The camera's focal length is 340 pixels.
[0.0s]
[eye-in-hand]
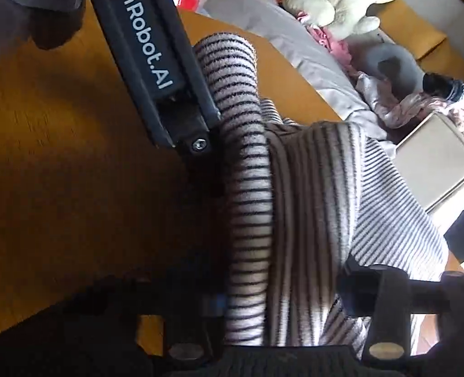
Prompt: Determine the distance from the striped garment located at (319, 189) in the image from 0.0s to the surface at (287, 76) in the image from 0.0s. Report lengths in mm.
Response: About 399mm apart.

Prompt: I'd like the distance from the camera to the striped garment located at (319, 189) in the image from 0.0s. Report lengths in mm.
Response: Around 125mm.

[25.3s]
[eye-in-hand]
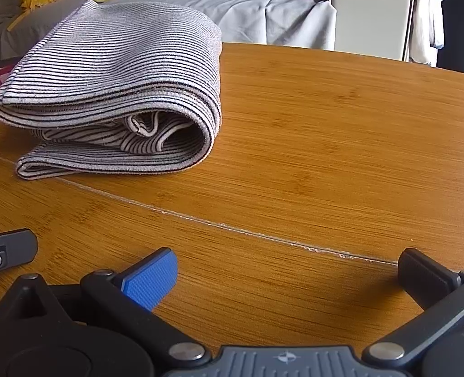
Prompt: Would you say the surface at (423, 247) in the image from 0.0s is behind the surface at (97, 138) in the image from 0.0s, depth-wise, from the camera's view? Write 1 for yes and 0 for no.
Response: 1

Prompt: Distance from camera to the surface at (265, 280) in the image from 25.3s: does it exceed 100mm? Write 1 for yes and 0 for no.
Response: 1

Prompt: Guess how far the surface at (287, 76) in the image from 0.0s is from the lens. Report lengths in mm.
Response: Roughly 483mm from the viewpoint.

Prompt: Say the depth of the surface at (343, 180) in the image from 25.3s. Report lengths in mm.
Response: About 190mm.

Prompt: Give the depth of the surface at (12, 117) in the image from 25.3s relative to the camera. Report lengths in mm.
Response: Roughly 197mm.

